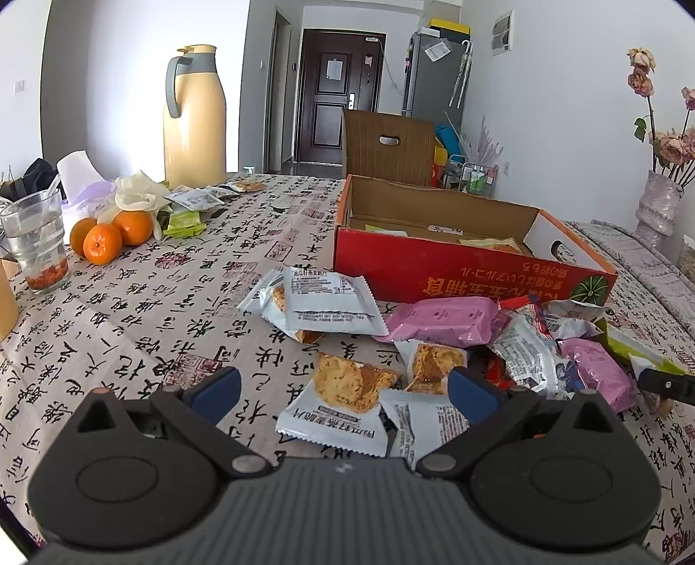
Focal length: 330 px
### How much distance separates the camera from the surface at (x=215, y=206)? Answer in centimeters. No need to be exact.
46 centimeters.

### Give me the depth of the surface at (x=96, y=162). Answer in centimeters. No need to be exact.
The depth is 249 centimeters.

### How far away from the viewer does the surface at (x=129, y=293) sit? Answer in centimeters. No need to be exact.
The camera is 28 centimeters from the surface at (x=129, y=293).

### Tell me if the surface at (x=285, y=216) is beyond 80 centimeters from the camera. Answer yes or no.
No.

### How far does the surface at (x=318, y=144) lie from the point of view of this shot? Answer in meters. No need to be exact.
Approximately 4.43 meters.

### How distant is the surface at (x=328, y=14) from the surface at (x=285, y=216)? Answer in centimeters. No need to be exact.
Around 472 centimeters, point to point.

